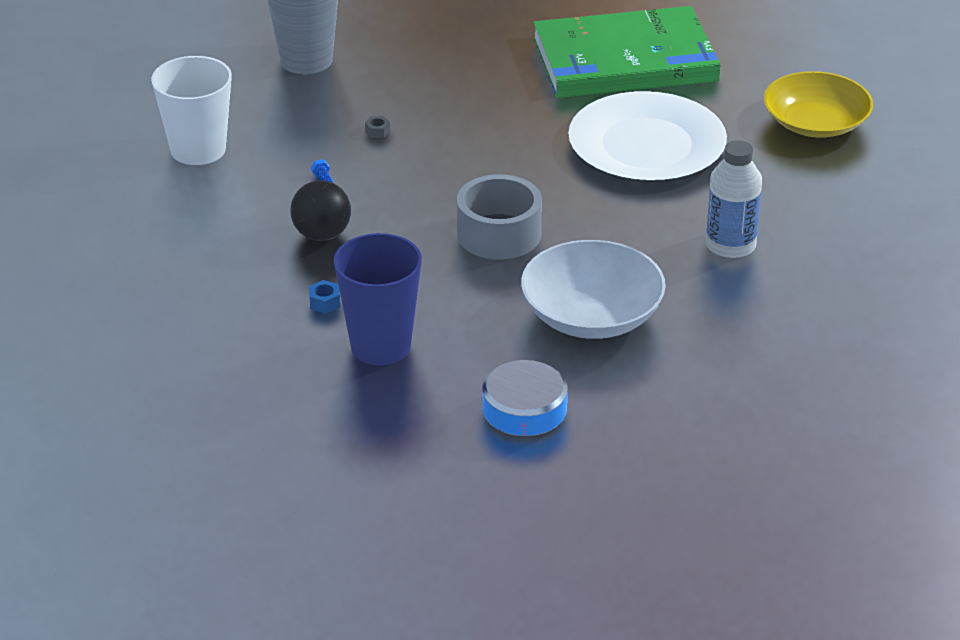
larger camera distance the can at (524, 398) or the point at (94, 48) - the point at (94, 48)
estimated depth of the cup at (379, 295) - 2.30 m
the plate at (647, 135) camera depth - 2.70 m
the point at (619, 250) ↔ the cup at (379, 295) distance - 0.30 m
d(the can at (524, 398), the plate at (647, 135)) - 0.53 m
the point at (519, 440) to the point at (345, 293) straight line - 0.23 m
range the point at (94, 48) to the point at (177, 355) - 0.62 m
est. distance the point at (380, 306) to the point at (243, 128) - 0.49 m
